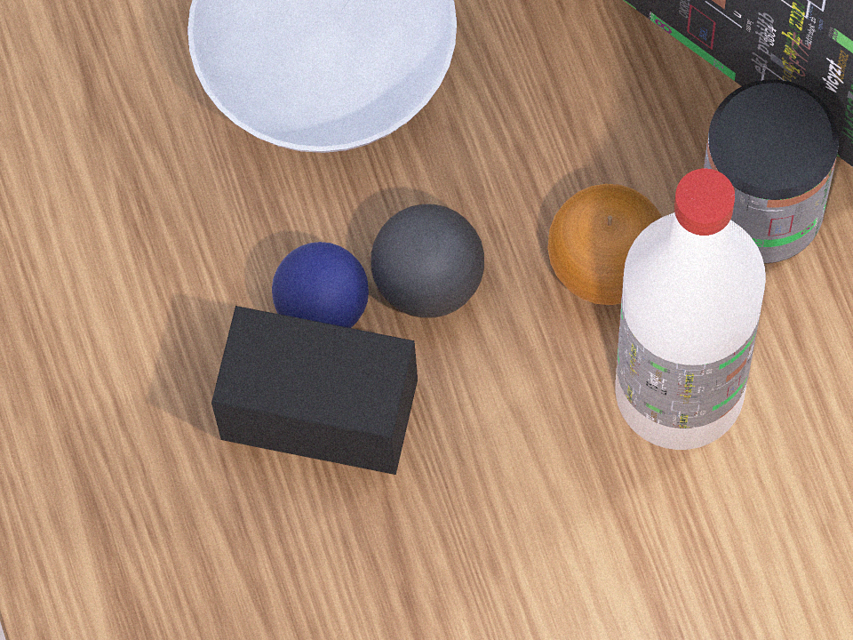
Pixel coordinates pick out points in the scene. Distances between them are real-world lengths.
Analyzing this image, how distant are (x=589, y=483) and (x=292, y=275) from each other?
210mm

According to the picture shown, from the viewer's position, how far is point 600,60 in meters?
2.128

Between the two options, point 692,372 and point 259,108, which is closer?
point 692,372

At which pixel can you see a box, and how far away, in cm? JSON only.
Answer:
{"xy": [315, 389], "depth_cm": 198.7}

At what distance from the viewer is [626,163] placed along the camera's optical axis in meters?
2.105

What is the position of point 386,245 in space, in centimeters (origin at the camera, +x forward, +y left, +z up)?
(202.9, 2.3, 4.3)

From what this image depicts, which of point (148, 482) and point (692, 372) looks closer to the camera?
point (692, 372)

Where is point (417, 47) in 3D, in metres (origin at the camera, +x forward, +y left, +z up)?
(2.118, 0.006, 0.165)

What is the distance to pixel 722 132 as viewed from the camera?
199.1 centimetres

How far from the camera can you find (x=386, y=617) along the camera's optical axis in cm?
201.3

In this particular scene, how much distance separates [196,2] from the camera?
2.094 metres

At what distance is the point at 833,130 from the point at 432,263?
24.1 cm

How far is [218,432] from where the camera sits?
6.736 feet

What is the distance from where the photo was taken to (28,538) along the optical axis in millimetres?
2034

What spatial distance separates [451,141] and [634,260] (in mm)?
270

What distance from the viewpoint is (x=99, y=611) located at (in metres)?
2.018

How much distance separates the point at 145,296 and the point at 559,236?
25.2 cm
